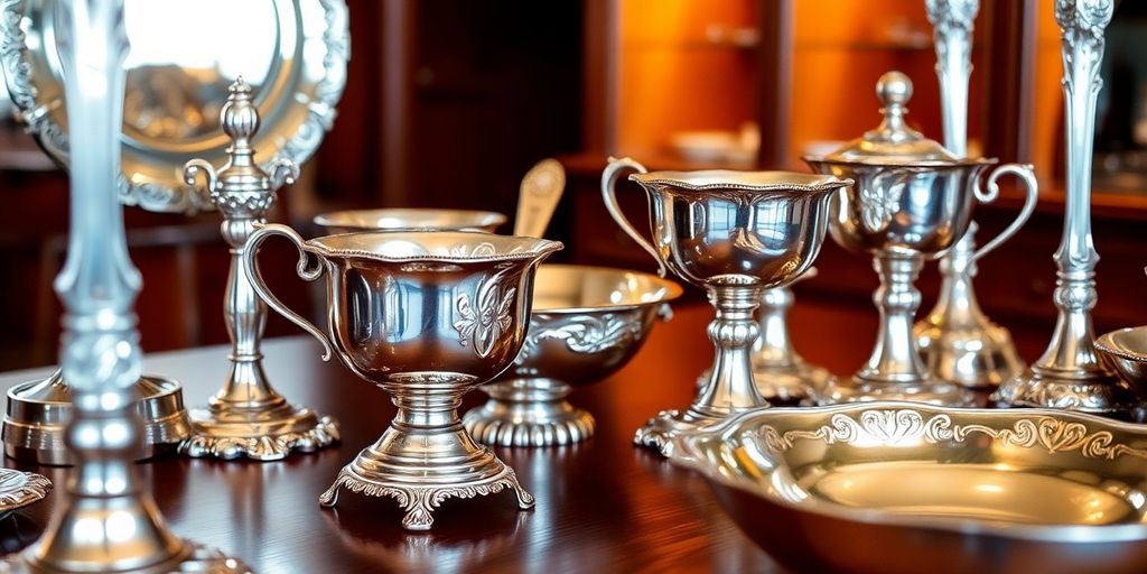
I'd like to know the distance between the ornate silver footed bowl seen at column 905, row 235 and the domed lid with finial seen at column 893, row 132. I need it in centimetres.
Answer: 7
